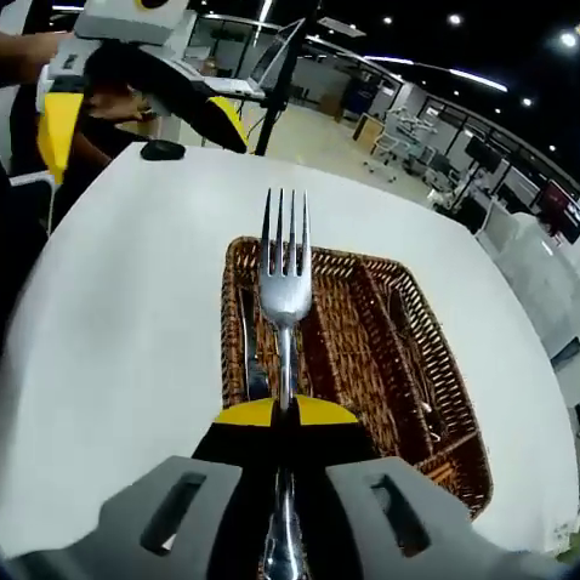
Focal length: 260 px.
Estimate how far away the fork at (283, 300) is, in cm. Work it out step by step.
Real size ≈ 2.4 cm
Edges: (261, 300), (311, 300)
Size in the image = 311 − 261 = 50 px
Distance = focal length × real size / size in the image = 260 × 2.4 / 50 = 12.5 cm
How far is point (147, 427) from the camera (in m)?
0.162
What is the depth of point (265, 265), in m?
0.129
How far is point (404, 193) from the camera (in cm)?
319.6
